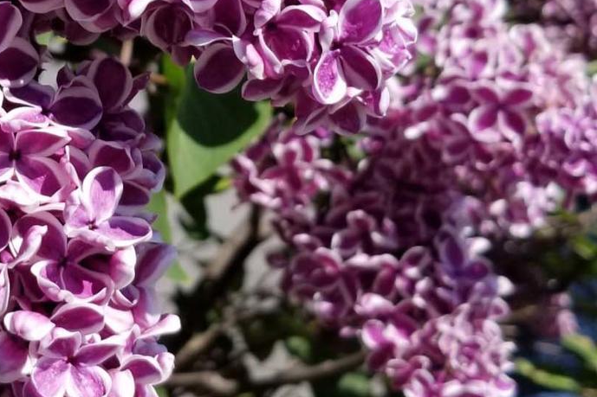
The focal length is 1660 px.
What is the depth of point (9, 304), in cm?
28.3
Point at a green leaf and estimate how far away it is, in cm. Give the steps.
Location: (209, 131)
Opposite edges: (171, 178), (240, 95)
Span in the image = √((240 - 171)² + (178 - 95)²) = 108 px
True span ≈ 2.5 cm
Depth = focal length · true span / span in the image = 1660 · 2.5 / 108 = 38.4 cm
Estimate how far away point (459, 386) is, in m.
0.44
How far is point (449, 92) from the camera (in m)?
0.44
